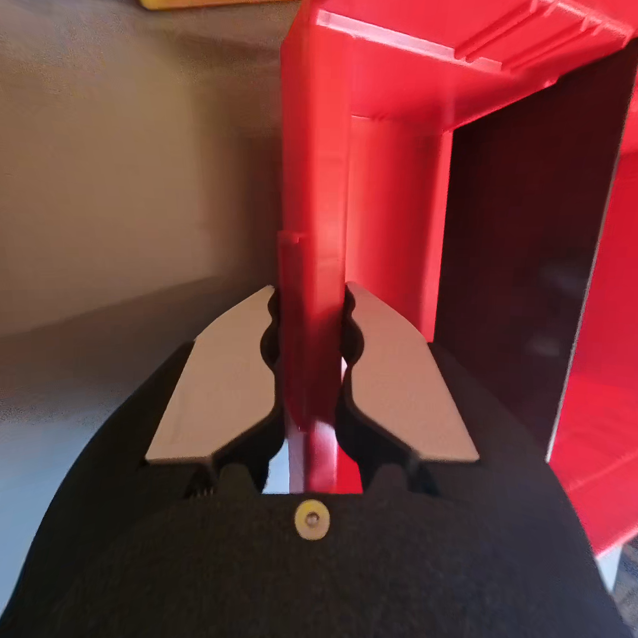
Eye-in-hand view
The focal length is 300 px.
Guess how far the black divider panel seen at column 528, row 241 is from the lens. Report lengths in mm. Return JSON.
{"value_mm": 134}
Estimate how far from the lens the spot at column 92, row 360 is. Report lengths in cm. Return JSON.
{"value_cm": 13.2}
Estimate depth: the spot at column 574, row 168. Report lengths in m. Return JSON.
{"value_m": 0.116}
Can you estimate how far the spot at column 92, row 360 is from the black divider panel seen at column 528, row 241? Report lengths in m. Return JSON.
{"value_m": 0.201}
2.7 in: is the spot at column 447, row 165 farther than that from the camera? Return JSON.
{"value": true}
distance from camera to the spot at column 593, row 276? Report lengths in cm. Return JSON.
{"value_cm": 25.3}
